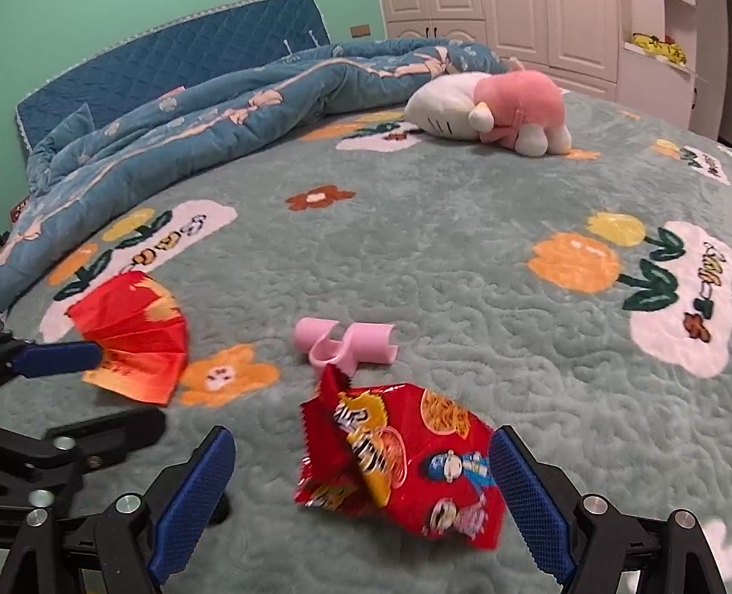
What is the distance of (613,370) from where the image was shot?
0.629 ft

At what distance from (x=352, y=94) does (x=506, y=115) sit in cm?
44.5

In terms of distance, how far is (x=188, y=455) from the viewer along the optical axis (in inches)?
7.92

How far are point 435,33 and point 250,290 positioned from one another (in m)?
2.436

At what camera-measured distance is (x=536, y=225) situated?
0.321 meters

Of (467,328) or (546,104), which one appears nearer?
(467,328)

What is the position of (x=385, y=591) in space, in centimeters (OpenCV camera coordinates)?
(1.0, 13.9, 12.7)

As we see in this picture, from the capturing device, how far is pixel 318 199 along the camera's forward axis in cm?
44.6

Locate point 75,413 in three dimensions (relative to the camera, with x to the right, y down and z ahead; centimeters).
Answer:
(-26.5, 9.7, 23.2)

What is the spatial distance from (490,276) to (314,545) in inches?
9.01

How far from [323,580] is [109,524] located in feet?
0.419

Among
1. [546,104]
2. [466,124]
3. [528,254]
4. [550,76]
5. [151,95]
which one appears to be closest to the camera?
[528,254]

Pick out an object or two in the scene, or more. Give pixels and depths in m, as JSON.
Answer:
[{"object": "red snack wrapper", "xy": [405, 465], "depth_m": 0.130}, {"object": "blue headboard", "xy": [173, 70], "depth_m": 1.379}]

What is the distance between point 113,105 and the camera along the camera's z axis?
4.118 ft

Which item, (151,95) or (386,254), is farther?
(151,95)

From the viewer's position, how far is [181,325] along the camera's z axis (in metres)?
0.280

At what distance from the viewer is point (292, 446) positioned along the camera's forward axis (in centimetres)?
19.9

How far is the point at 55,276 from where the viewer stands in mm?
464
